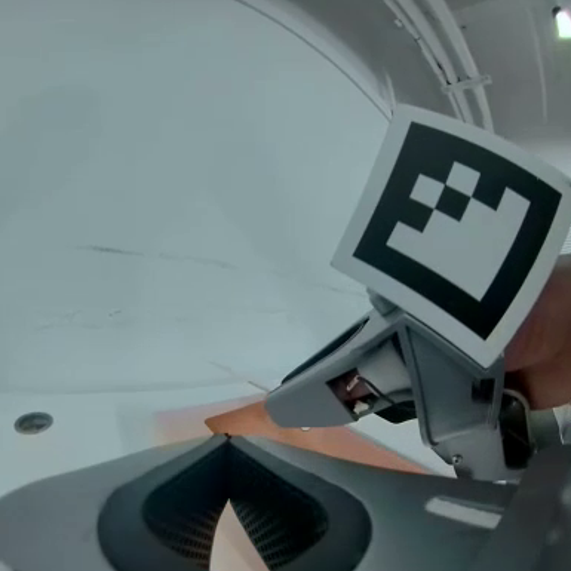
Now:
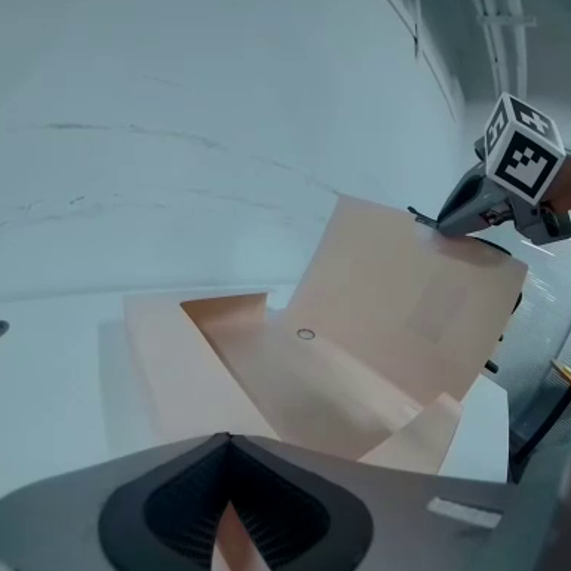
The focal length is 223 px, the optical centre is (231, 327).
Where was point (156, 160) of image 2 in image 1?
[181, 280]
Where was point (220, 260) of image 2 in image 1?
[235, 359]
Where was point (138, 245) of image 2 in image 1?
[165, 350]
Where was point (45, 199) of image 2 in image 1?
[88, 309]
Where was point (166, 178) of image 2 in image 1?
[190, 294]
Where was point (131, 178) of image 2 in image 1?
[160, 295]
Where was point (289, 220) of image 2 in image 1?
[295, 318]
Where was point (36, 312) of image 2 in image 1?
[76, 406]
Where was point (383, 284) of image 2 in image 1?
hidden
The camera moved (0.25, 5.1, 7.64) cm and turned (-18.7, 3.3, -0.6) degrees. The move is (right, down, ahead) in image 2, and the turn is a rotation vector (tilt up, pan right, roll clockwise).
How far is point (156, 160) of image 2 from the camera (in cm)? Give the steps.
Same point in image 1: (181, 280)
Lens distortion: too large to triangulate
Estimated depth ≈ 35.0 cm
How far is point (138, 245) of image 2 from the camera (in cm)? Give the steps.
Same point in image 1: (165, 350)
Lens distortion: too large to triangulate
Estimated depth ≈ 40.7 cm
